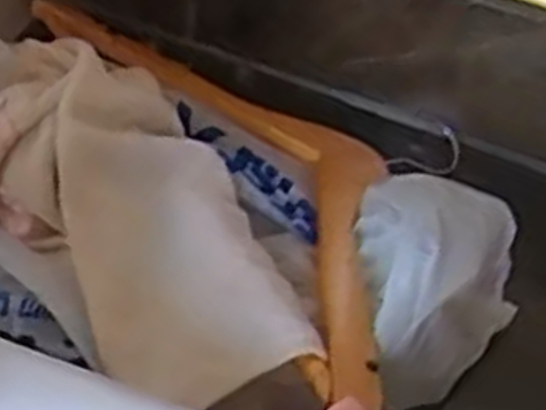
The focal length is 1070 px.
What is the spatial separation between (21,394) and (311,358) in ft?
0.426

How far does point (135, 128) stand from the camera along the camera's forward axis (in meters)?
0.577

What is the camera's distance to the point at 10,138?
55.4cm

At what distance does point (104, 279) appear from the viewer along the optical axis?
52.1 cm

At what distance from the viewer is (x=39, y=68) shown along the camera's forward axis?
2.012ft

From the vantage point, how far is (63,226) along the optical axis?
543 mm

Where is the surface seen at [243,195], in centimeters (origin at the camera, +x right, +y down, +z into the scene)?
(-1.7, -0.5, 59.7)

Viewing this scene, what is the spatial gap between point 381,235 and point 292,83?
0.214 metres

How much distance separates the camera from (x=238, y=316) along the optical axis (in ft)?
1.593

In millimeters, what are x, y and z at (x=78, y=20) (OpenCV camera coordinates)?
(-137, -130, 742)

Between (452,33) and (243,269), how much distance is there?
256mm

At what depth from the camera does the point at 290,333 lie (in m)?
0.475

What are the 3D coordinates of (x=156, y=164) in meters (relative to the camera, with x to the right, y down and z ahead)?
(-0.061, -0.021, 0.557)

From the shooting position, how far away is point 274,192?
60.8 centimetres

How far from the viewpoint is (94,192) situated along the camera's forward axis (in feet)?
1.769

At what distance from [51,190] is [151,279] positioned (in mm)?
85
